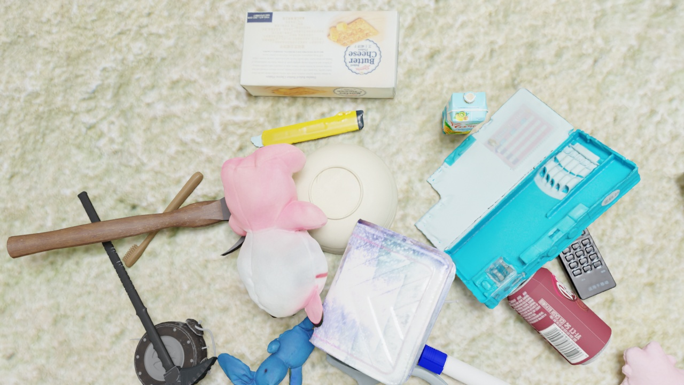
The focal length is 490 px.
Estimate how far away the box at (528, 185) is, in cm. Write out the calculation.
Edges: (459, 279), (607, 146)
True span parallel to the image plane ≈ 24.6 cm
Apparent span = √((607 − 459)² + (279 − 146)²) = 199 px
Depth = focal length × true span ÷ apparent span = 490 × 24.6 ÷ 199 = 60.6 cm
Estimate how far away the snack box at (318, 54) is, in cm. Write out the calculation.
Edges: (242, 54), (397, 54)
True span parallel to the image plane ≈ 21.0 cm
Apparent span = 397 − 242 = 155 px
Depth = focal length × true span ÷ apparent span = 490 × 21.0 ÷ 155 = 66.4 cm
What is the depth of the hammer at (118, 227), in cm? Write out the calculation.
Edges: (7, 246), (228, 209)
True span parallel to the image plane ≈ 29.8 cm
Apparent span = √((228 − 7)² + (246 − 209)²) = 224 px
Depth = focal length × true span ÷ apparent span = 490 × 29.8 ÷ 224 = 65.2 cm
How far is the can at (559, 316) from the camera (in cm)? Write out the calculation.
Edges: (525, 283), (599, 354)
True span parallel to the image plane ≈ 12.2 cm
Apparent span = √((599 − 525)² + (354 − 283)²) = 103 px
Depth = focal length × true span ÷ apparent span = 490 × 12.2 ÷ 103 = 58.0 cm
